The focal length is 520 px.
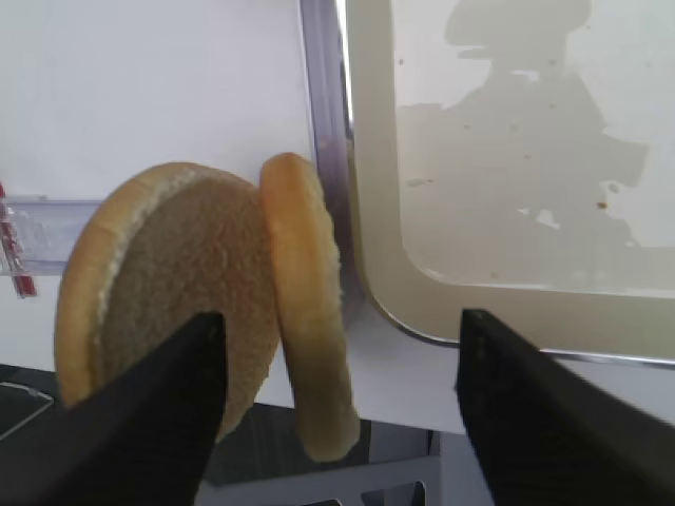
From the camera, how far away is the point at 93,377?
124 mm

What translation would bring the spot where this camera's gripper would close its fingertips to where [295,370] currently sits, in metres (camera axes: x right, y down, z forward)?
(-0.011, 0.005, -0.002)

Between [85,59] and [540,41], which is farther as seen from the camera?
[85,59]

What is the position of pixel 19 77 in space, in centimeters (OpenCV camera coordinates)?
(-13.3, -6.3, 21.7)

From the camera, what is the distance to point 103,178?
22.3 centimetres

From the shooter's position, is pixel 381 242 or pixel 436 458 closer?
pixel 381 242

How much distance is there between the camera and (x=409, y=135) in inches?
6.88

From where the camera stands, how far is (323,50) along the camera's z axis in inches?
6.88

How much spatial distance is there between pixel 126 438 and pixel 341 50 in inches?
4.76

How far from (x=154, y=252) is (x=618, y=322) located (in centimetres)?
14.1

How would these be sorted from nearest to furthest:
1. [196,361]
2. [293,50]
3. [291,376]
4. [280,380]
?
[196,361] < [291,376] < [293,50] < [280,380]

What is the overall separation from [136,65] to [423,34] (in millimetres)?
110

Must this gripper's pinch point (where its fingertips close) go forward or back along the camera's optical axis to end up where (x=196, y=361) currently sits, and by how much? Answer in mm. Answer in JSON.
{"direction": "back", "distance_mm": 23}

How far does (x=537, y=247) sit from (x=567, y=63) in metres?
0.059

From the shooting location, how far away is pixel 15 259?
0.840ft

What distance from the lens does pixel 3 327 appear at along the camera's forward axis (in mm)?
279

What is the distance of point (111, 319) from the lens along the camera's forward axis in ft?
0.414

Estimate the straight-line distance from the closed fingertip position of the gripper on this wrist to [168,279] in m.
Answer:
0.054

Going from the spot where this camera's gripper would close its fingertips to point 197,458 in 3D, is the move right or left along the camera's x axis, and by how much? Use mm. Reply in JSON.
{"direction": "left", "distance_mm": 28}

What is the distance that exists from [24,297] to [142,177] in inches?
6.78

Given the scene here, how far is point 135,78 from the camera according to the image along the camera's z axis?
20.1cm

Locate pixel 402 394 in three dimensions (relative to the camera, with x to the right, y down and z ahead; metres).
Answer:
(0.026, 0.069, 0.215)

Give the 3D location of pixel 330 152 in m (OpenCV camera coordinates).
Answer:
(-0.003, -0.028, 0.187)

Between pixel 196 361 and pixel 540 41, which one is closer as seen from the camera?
pixel 196 361

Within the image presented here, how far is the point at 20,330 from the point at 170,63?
176mm

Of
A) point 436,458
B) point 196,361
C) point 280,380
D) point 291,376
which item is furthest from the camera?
point 436,458

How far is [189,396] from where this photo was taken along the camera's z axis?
0.095 meters
